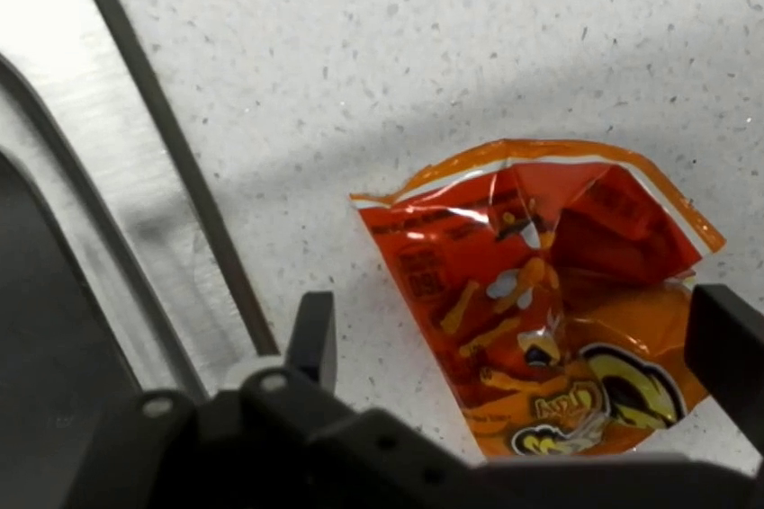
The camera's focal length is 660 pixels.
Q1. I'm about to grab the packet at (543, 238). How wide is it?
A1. The true width of the packet at (543, 238) is 9 centimetres.

